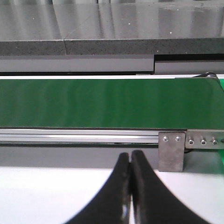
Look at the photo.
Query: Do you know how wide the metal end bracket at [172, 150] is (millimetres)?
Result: 33 mm.
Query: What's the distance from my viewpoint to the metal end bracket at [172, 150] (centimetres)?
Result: 30.1 cm.
